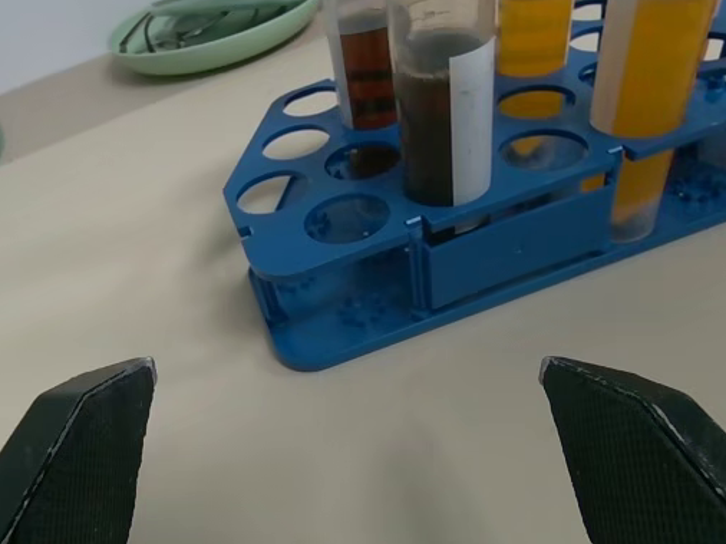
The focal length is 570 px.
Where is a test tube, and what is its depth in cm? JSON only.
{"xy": [441, 20], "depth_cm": 14.6}
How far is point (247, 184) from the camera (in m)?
0.215
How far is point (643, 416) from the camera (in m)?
0.073
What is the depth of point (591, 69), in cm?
22.1
